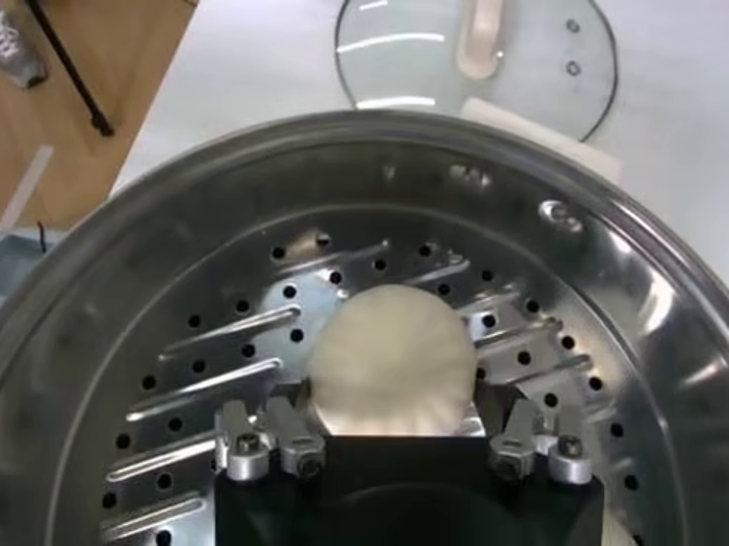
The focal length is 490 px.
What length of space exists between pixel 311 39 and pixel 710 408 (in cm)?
45.8

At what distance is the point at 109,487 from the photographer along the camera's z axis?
0.709ft

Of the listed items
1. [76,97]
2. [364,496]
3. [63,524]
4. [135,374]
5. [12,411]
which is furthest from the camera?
[76,97]

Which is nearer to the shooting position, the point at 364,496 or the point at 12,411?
the point at 364,496

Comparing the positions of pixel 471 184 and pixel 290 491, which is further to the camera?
pixel 471 184

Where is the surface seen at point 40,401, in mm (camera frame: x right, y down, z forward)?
(-128, 51, 193)

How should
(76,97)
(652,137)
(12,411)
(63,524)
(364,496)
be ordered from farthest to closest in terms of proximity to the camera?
(76,97) → (652,137) → (63,524) → (12,411) → (364,496)

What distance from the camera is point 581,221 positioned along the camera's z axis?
214mm

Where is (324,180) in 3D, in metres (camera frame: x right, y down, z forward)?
(-0.019, -0.044, 0.233)

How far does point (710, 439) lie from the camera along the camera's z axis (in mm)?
189

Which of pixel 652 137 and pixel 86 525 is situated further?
pixel 652 137

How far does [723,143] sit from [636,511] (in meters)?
0.391

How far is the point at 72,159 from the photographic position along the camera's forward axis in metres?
1.340

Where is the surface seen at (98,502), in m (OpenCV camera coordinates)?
(-0.116, 0.100, 0.213)

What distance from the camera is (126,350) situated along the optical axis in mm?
229

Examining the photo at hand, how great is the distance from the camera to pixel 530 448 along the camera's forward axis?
0.496ft

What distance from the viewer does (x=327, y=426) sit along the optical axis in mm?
231

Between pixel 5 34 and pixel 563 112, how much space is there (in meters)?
1.561

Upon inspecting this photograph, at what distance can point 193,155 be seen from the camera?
19.5cm

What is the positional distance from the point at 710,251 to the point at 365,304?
0.344 m

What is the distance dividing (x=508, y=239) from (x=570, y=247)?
3.1 cm

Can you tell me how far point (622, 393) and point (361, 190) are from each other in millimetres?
159

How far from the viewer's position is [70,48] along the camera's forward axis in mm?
1480
